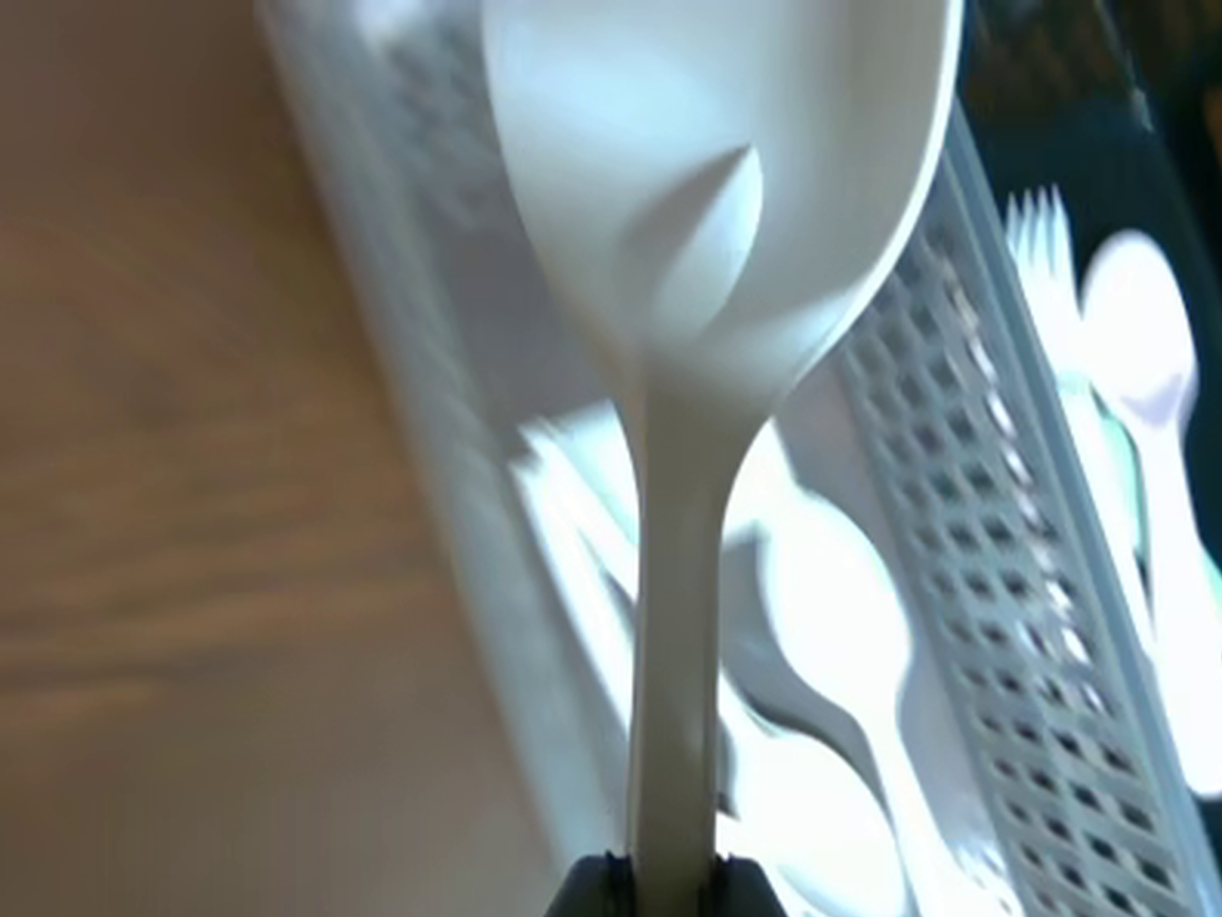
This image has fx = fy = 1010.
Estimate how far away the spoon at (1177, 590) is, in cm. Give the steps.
Actual span ≈ 16.6 cm
Edges: (1124, 232), (1209, 797)
Span in pixels = sqrt((1209 - 1124)^2 + (797 - 232)^2) = 571 px
Distance = focal length * actual span / span in pixels = 1010 * 16.6 / 571 = 29.4 cm
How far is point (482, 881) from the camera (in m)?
0.283
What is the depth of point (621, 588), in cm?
28.4
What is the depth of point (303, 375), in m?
0.278
